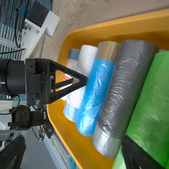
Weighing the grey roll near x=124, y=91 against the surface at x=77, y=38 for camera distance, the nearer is the grey roll near x=124, y=91.
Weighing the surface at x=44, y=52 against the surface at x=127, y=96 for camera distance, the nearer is the surface at x=127, y=96.
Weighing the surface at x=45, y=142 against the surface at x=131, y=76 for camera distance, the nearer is the surface at x=131, y=76.
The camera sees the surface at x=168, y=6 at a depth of 18.9 centimeters.
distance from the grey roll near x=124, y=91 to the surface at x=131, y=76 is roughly 1.9 centimeters
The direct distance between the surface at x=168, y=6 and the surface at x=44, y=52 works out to 55.4 centimeters.
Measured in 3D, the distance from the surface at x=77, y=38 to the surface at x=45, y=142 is 42.1 centimeters.
